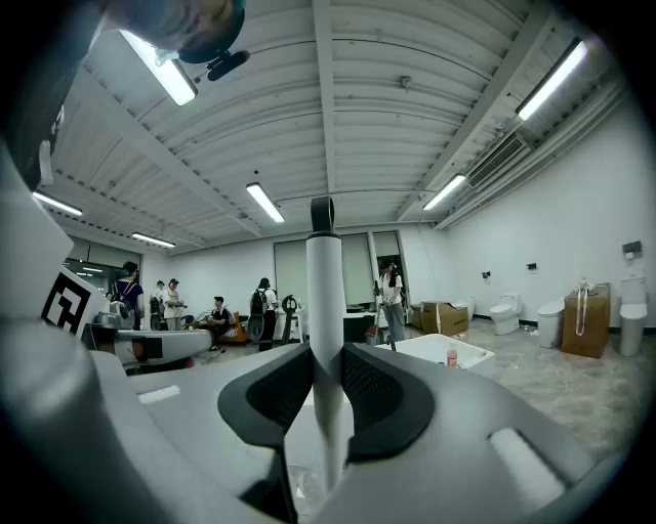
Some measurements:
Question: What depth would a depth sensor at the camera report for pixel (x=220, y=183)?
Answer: Around 1.88 m.

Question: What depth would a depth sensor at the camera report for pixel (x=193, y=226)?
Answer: Around 2.85 m.

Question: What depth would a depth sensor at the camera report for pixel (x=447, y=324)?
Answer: Around 2.25 m.

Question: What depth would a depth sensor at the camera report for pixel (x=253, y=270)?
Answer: Around 3.77 m.

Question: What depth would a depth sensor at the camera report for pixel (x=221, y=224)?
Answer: Around 3.09 m.

